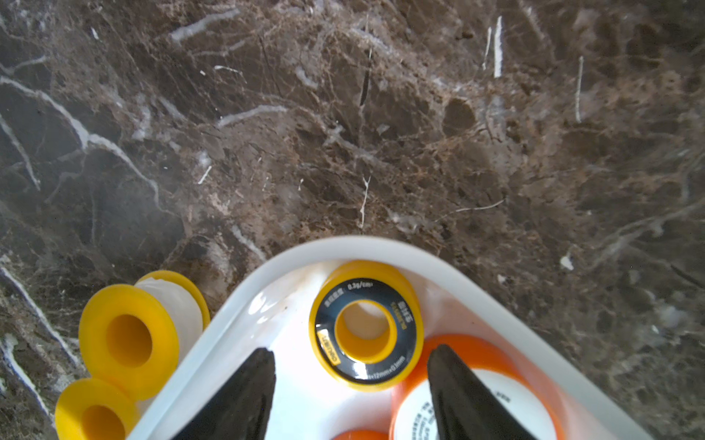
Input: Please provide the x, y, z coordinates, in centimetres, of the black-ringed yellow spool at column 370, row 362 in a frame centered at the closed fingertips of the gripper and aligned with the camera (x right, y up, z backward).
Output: 0.9, -1.3, -2.1
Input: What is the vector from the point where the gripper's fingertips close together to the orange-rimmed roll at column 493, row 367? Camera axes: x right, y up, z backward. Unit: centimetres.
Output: 5.9, -0.7, -0.8
